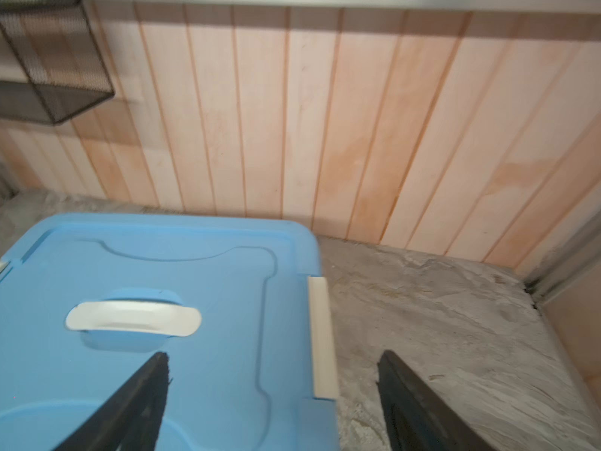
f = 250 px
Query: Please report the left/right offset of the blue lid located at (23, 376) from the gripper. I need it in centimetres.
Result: 18.0 left
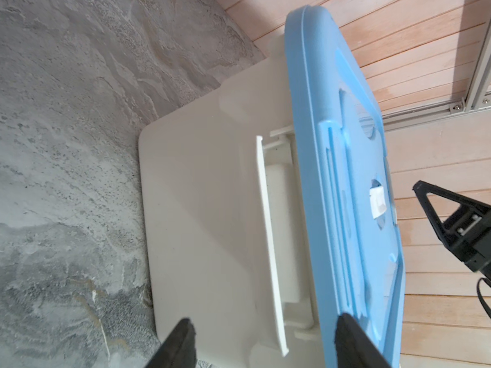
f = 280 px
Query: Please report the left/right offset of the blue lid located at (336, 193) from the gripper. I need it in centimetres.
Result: 4.0 right
